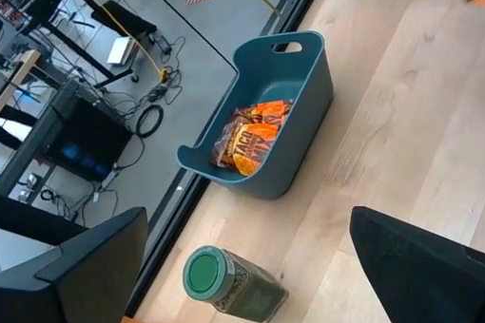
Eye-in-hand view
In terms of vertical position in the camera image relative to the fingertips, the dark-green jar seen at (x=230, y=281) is further down.
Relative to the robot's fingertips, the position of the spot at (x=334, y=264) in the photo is lower.
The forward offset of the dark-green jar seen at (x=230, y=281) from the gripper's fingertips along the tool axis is 0.106 m.
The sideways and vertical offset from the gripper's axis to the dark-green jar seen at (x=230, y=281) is 0.001 m left and 0.113 m down.
